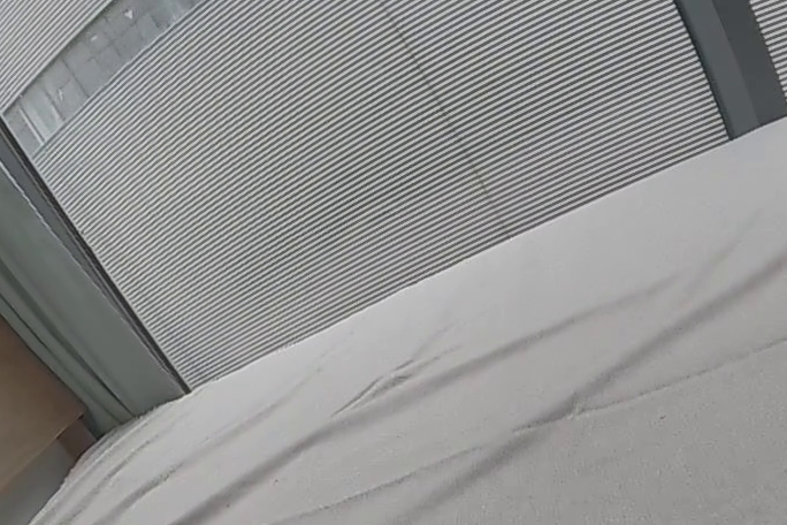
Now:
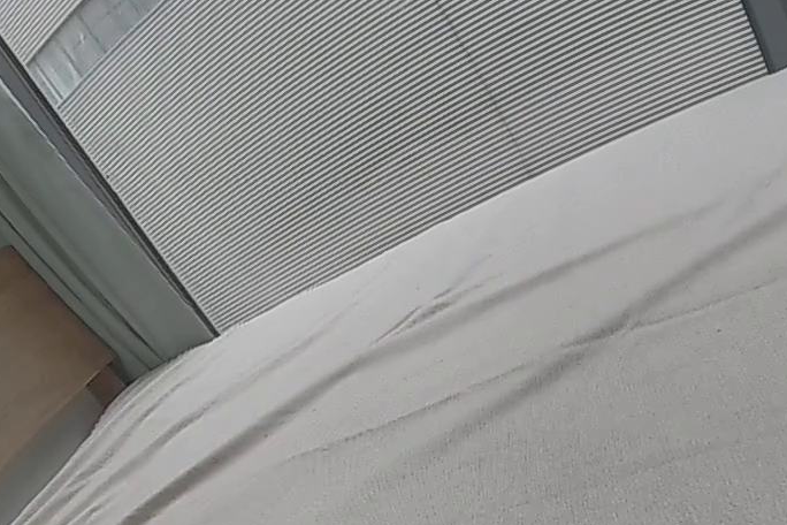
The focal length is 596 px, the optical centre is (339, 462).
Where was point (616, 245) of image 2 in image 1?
[571, 321]
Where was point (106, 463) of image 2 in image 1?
[74, 520]
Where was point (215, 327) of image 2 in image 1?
[186, 384]
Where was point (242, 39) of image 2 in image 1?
[216, 100]
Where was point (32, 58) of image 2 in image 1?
[14, 101]
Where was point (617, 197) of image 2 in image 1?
[575, 268]
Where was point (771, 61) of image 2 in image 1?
[730, 125]
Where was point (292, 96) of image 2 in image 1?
[264, 157]
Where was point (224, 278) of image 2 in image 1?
[197, 333]
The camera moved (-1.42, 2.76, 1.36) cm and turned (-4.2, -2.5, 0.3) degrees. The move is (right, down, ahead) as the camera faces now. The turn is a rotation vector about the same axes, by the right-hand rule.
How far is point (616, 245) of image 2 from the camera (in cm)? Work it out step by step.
Same point in image 1: (571, 321)
Lens distortion: too large to triangulate
Estimated depth ≈ 52.9 cm
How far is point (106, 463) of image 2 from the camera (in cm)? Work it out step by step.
Same point in image 1: (74, 520)
Lens distortion: too large to triangulate
Estimated depth ≈ 98.6 cm
